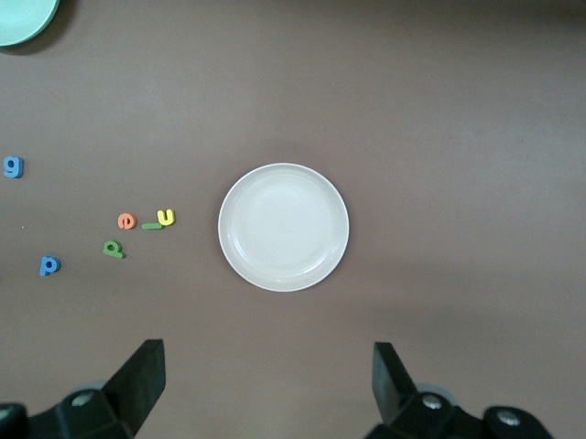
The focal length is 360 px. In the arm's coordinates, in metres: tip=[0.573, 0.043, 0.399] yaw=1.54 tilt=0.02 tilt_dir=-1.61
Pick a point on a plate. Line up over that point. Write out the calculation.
Plate: pixel (284, 224)
Spot straight below the gripper: (292, 229)
Gap right in the picture ≈ -0.012 m
Gap up in the picture ≈ 0.009 m
Picture right, in the arm's axes = (cos(yaw), sin(yaw)) = (cos(1.54), sin(1.54)) = (0.031, 1.000)
Picture up, in the arm's axes = (-sin(yaw), cos(yaw)) = (-1.000, 0.031)
Move = gap right * picture right + gap up * picture up = -0.012 * (0.031, 1.000) + 0.009 * (-1.000, 0.031) = (-0.009, -0.012) m
Target = tip + move = (0.573, 0.043) + (-0.009, -0.012) = (0.564, 0.031) m
Length of the move = sqrt((-0.009)^2 + (-0.012)^2) = 0.015 m
Already lined up (within 0.02 m)? 0.015 < 0.02, so yes
